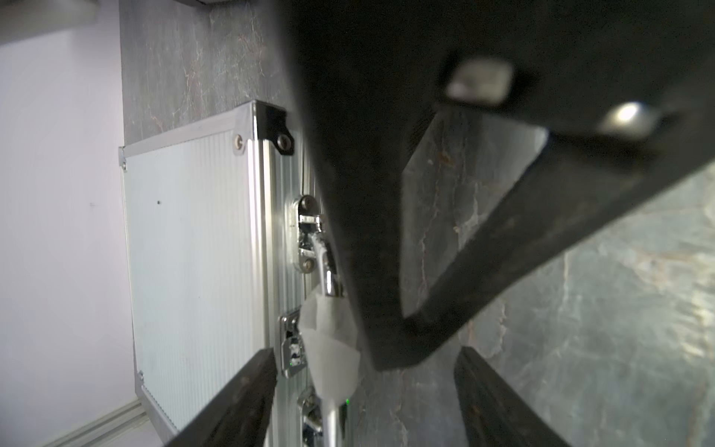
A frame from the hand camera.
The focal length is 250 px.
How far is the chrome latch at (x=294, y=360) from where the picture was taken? 12.0cm
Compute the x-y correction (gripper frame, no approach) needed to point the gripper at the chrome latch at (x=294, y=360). Left 3.2cm / down 2.2cm
